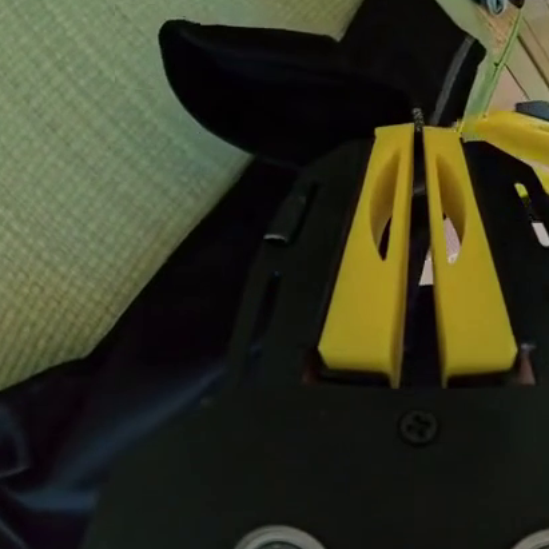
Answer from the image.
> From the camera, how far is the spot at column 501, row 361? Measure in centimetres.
From the viewpoint of this photo, the spot at column 501, row 361 is 6 cm away.
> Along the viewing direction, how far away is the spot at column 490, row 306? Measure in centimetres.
The spot at column 490, row 306 sits 7 cm from the camera.
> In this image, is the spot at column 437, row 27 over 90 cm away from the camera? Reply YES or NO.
NO
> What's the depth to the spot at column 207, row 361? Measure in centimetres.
The range from the camera to the spot at column 207, row 361 is 31 cm.
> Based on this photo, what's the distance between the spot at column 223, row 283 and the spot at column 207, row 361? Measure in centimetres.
The Euclidean distance from the spot at column 223, row 283 to the spot at column 207, row 361 measures 6 cm.
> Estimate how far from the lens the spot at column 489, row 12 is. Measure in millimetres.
Relative to the camera, the spot at column 489, row 12 sits at a depth of 478 mm.
